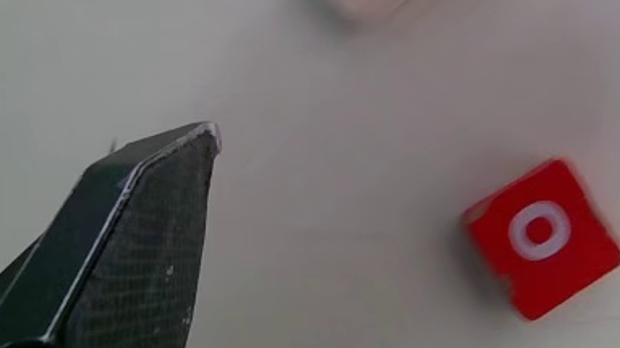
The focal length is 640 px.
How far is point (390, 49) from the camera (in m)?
0.170
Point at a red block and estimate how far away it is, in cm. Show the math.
Position in the image: (539, 233)
Opposite edges: (509, 185), (576, 292)
Span in pixels = sqrt((576 - 509)^2 + (292 - 185)^2) = 126 px
Real span ≈ 3.0 cm
Distance = focal length * real span / span in pixels = 640 * 3.0 / 126 = 15.2 cm
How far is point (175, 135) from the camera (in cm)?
9.3
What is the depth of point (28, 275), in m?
0.061
